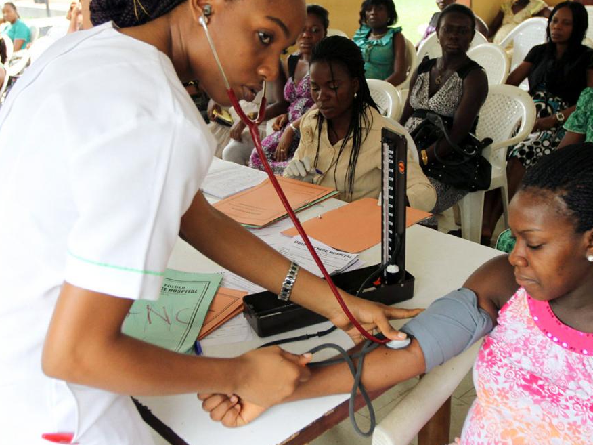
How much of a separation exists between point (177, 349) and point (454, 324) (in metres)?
0.50

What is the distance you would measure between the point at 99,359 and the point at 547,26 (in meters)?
4.42

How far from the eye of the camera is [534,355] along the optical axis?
3.87 feet

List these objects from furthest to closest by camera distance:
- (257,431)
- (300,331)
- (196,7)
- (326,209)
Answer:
1. (326,209)
2. (300,331)
3. (257,431)
4. (196,7)

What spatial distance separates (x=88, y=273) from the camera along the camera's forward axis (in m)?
0.66

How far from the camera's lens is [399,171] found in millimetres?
1338

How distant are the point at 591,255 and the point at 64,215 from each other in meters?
0.84

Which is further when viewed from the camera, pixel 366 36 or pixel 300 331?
pixel 366 36

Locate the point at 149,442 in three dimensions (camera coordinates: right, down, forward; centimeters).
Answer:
(-20, 30, 92)

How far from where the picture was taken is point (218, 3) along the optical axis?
2.69 feet

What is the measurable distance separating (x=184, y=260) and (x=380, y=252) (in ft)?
1.57

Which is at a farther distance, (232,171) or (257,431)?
(232,171)

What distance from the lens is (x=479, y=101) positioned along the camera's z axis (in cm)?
305

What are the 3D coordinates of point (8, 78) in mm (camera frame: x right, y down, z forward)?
(-2231, -1113, 5209)

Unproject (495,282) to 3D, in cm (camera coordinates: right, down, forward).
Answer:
(38, 11, 127)

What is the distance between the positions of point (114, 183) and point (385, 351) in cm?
68

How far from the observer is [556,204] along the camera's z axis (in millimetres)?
1101

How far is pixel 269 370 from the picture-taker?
3.10 ft

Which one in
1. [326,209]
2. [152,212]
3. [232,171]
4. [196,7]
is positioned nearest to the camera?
[152,212]

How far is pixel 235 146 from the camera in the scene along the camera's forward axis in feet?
11.9

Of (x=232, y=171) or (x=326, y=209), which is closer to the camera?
(x=326, y=209)

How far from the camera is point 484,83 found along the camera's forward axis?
306cm

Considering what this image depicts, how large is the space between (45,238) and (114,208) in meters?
0.13
